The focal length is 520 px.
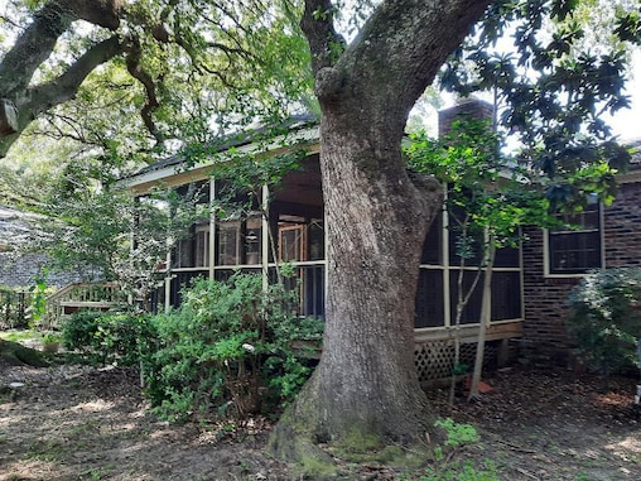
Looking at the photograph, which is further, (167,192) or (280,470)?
(167,192)

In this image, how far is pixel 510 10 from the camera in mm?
6258

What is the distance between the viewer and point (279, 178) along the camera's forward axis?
693 cm

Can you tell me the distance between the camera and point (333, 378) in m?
4.72

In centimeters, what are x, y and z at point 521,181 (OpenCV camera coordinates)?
(299, -88, 771)

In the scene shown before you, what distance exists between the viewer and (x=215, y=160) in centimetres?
731

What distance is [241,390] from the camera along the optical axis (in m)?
5.61

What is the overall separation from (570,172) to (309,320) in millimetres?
3211

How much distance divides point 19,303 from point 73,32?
7818mm

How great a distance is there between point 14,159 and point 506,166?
23235 mm

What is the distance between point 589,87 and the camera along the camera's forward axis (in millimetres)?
5562

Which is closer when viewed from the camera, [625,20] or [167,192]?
[625,20]

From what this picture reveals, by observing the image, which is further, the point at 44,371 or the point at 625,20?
the point at 44,371

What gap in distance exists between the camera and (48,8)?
10.5 metres

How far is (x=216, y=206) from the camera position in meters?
7.28

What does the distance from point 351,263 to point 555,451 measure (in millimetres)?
2779

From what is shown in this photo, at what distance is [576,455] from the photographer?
16.4 ft

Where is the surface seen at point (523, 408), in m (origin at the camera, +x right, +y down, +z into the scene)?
(2.66, 2.21, 6.82)

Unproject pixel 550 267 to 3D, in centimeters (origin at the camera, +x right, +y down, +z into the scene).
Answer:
(435, 50, 978)

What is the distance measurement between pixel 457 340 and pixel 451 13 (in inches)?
171

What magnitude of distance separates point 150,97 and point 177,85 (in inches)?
47.6

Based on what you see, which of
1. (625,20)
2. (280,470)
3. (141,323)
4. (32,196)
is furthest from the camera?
(32,196)

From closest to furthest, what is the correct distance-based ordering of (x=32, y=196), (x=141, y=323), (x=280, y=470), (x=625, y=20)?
(x=280, y=470) < (x=625, y=20) < (x=141, y=323) < (x=32, y=196)
